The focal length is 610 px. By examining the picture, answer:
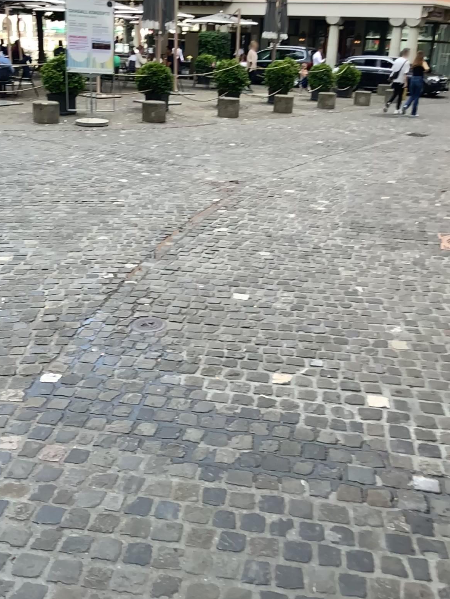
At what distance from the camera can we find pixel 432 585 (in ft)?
6.11

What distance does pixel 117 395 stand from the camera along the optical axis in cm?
286

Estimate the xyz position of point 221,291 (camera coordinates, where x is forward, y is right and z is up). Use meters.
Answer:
(4.15, -0.02, 0.06)

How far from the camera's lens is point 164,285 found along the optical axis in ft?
13.8

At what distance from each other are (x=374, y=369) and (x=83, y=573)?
1870mm

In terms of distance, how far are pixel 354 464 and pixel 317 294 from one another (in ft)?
6.18

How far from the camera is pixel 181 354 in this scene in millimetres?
3269

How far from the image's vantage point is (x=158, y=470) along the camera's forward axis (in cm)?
234

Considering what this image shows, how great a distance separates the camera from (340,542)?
2.02 m

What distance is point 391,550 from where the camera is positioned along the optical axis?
1989mm

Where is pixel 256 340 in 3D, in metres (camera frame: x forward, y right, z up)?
(3.47, 0.18, -0.23)

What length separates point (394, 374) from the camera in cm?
314

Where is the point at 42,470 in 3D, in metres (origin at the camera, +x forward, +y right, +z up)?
(2.30, -0.69, -0.64)

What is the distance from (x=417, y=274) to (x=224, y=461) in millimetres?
2782

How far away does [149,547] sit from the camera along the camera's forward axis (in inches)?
76.8

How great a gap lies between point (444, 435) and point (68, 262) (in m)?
2.98

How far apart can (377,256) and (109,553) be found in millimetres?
3594
